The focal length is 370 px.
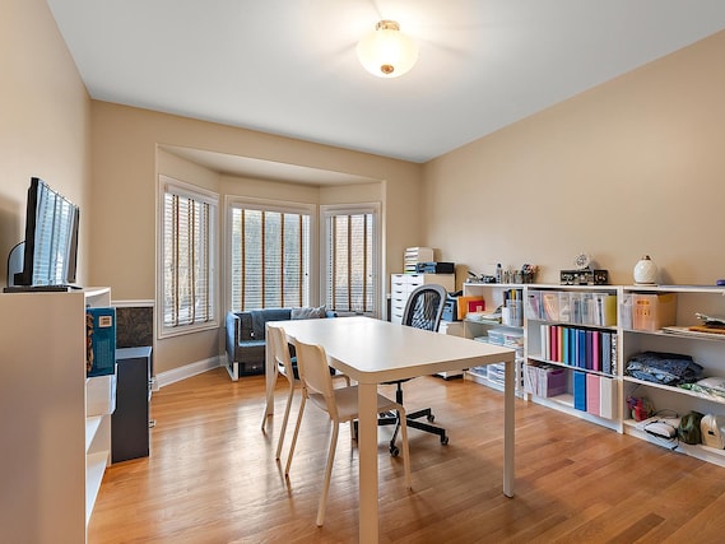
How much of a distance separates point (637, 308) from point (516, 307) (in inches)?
42.3

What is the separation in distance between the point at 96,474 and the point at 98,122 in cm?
306

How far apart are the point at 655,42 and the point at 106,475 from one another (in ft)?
14.8

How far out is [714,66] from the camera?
2.36 m

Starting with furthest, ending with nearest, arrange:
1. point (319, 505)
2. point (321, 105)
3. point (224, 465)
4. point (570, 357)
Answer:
point (321, 105) > point (570, 357) > point (224, 465) > point (319, 505)

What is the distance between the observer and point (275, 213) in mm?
5186

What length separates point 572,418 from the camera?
2.91m

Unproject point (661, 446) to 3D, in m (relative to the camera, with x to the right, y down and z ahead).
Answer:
(2.03, 1.18, 2.38)

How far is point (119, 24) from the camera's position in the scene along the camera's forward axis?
8.13ft

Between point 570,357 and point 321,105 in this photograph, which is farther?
point 321,105

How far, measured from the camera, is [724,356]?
2.32 m

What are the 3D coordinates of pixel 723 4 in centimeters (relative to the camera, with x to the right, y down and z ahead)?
(217, -161, 209)

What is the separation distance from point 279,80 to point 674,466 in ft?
12.9

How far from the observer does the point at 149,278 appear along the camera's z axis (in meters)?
3.80

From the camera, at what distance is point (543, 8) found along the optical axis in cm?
218

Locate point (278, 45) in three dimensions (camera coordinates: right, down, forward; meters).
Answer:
(-0.59, -1.60, 2.63)

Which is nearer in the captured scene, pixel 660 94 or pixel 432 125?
pixel 660 94

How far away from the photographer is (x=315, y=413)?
3056 mm

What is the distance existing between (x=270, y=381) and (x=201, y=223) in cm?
249

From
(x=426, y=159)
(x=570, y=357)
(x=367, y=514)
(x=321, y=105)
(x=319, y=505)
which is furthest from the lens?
(x=426, y=159)

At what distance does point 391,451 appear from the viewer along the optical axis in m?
2.35

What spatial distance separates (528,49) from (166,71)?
2.79 m

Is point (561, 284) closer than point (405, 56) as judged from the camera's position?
No
